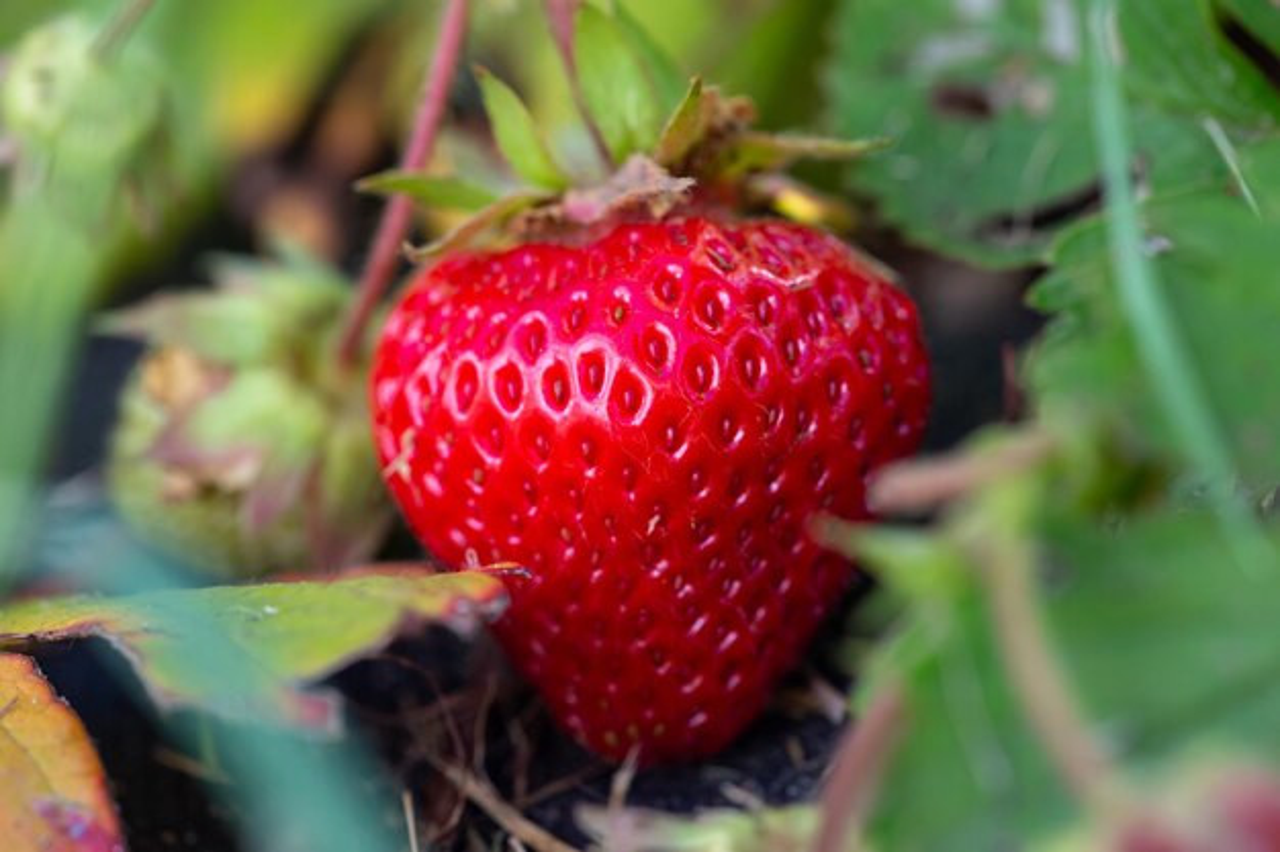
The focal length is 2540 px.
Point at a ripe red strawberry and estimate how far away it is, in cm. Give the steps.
Location: (651, 454)
Edges: (553, 707), (737, 225)
Apparent size = √((737 - 553)² + (707 - 225)²) = 516 px
Physical size ≈ 3.2 cm
Depth = focal length · physical size / apparent size = 2540 · 3.2 / 516 = 15.8 cm
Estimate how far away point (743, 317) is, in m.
0.156
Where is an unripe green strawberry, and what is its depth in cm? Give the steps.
Location: (248, 428)
Edges: (223, 268), (268, 571)
Apparent size = √((268 - 223)² + (571 - 268)²) = 306 px
Physical size ≈ 2.3 cm
Depth = focal length · physical size / apparent size = 2540 · 2.3 / 306 = 19.1 cm
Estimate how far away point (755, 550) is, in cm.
15.8
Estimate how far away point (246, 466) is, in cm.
18.4
